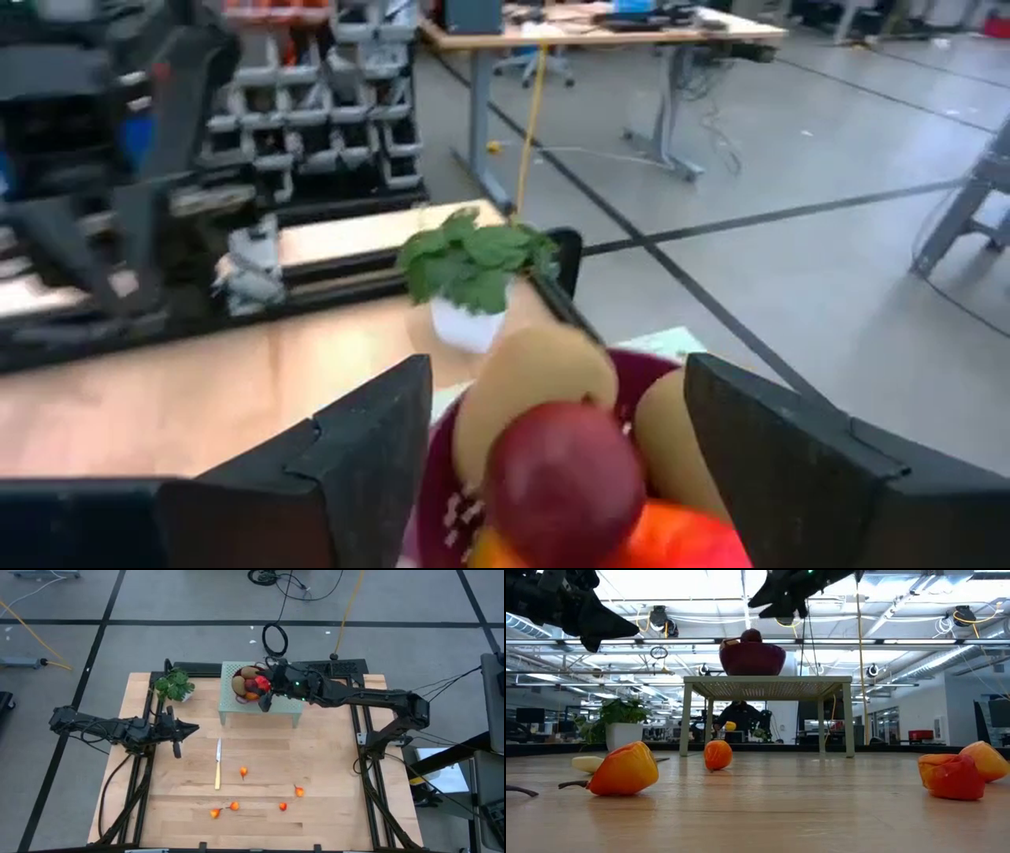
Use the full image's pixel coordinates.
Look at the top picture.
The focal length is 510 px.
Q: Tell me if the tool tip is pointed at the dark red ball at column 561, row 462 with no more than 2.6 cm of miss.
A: no
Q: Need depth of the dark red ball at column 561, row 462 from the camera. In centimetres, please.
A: about 13.7 cm
